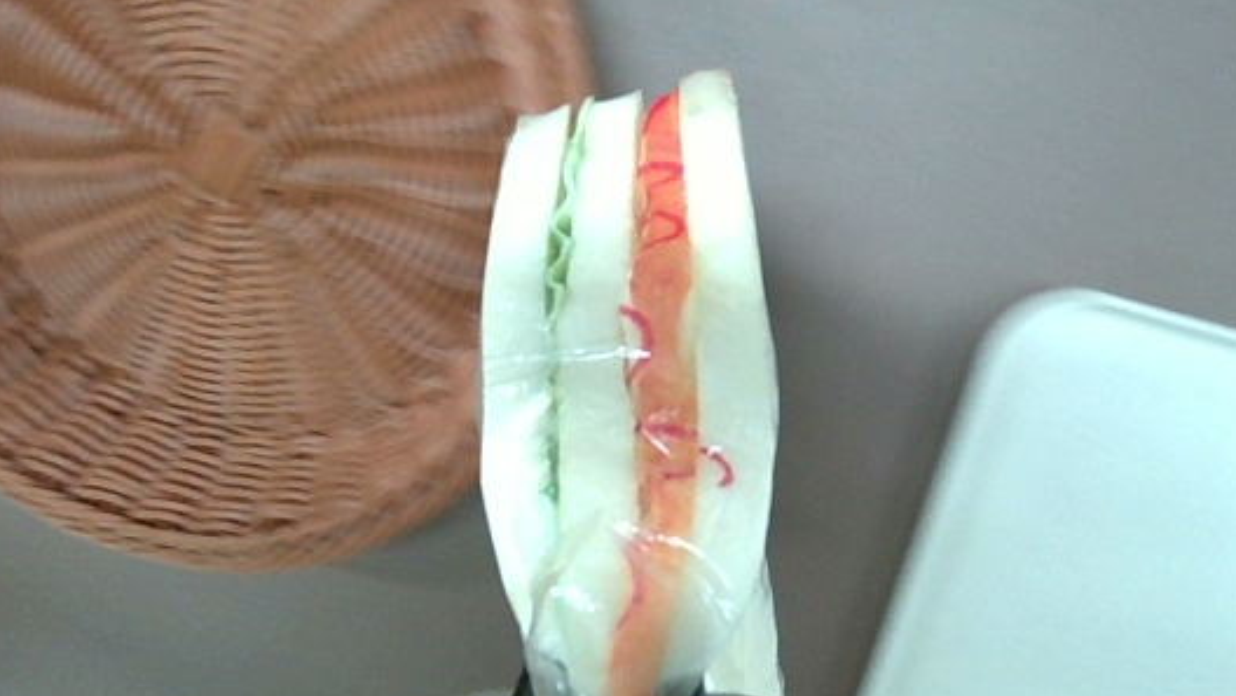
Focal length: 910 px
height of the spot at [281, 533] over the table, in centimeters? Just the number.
5.1
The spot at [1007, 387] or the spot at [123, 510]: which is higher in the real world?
spot at [123, 510]
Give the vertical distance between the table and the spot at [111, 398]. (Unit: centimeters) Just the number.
1.8
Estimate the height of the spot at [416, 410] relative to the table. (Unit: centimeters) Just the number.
2.2
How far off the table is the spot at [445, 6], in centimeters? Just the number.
1.6
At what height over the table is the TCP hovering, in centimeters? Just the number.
19.4
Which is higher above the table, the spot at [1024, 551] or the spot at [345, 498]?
spot at [345, 498]
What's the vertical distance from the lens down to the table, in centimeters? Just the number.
33.8
